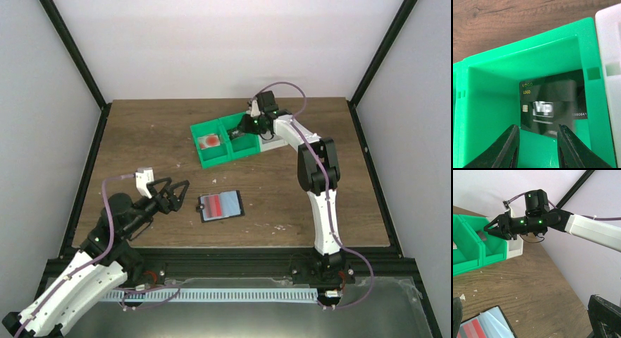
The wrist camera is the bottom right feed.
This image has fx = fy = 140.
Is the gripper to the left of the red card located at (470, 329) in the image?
No

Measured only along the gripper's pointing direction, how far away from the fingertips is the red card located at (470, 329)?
0.128 metres

